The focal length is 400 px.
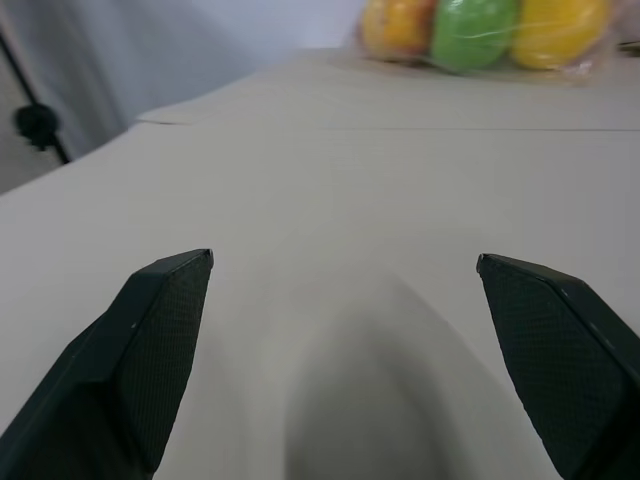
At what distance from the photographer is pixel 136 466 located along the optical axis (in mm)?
65

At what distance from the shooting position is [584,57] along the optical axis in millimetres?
343

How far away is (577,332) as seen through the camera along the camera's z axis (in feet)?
0.215

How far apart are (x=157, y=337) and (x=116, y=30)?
0.935m

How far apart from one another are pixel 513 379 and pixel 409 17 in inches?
15.15

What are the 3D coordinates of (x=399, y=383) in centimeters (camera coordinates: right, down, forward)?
(2.3, 4.1, 11.4)

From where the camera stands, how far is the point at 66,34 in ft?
2.590

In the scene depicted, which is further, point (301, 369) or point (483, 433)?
point (301, 369)

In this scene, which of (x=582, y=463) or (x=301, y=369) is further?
(x=301, y=369)

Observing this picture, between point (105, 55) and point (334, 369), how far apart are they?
36.51 inches

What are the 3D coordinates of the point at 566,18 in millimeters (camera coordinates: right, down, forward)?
(212, -190, 333)

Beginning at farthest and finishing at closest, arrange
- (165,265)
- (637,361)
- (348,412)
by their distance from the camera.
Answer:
(348,412), (165,265), (637,361)

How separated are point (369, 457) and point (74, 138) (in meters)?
0.989

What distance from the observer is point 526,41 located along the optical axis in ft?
1.150

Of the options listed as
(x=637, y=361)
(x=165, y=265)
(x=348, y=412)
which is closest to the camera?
(x=637, y=361)

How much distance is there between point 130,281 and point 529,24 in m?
0.403

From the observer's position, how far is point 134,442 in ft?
0.205

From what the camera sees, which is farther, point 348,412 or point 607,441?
point 348,412

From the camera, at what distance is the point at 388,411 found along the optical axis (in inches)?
4.24

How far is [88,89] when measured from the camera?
32.76 inches

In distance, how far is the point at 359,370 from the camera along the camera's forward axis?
0.120 m

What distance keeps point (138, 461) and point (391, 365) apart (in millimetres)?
75

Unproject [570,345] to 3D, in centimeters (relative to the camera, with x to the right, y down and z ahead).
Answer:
(4.3, 1.8, 6.7)
